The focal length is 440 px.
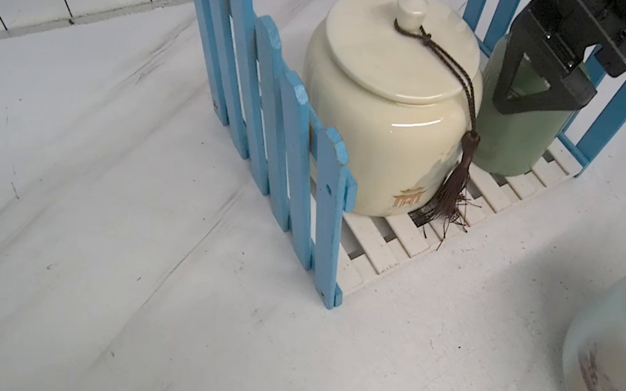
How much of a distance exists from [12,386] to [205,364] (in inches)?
4.46

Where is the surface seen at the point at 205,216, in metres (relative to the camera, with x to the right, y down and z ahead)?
(-0.082, 0.017, 0.361)

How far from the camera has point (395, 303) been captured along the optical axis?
334 millimetres

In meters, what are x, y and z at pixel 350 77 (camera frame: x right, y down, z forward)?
(0.024, -0.063, 0.272)

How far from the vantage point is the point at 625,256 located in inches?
14.87

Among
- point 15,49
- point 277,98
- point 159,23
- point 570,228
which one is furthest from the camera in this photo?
point 159,23

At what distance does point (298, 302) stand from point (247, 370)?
59 millimetres

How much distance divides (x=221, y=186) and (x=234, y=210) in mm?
24

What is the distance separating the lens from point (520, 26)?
0.275 meters

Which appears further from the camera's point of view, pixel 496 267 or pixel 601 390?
pixel 496 267

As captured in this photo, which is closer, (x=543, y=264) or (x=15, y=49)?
(x=543, y=264)

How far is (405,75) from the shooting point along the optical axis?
266 mm

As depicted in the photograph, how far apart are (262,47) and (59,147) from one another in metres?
0.222

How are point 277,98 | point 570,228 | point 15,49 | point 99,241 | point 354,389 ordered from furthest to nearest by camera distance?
point 15,49 → point 570,228 → point 99,241 → point 354,389 → point 277,98

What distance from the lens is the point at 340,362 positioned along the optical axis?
305 mm

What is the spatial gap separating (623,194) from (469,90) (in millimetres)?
262

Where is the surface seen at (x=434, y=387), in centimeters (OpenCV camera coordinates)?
(8.8, 13.0, 30.1)

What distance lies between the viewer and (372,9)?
0.294 metres

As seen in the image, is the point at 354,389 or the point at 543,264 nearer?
the point at 354,389

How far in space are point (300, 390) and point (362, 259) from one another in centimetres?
10.6

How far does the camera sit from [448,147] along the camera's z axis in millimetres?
290

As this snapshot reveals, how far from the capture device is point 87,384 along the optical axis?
287 mm

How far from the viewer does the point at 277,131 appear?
0.915 ft
